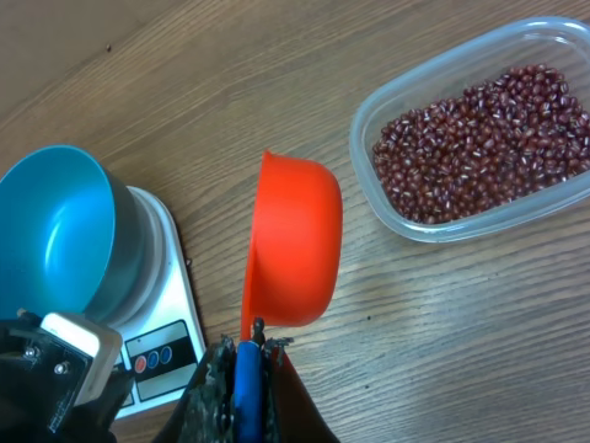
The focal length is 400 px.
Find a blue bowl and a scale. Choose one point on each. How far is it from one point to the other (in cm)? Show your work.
Blue bowl: at (58, 247), depth ≈ 40.5 cm
Scale: at (156, 319), depth ≈ 36.3 cm
Gap across the image ≈ 12.7 cm
Depth gap = 40.5 - 36.3 = 4.2 cm
Straight-line distance = sqrt(gap across the image^2 + depth gap^2) = sqrt(12.7^2 + 4.2^2) = 13.4 cm
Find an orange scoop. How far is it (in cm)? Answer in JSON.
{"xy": [295, 228], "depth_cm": 10.1}
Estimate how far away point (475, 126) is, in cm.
27.8
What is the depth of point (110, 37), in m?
0.511
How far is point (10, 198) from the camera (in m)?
0.373
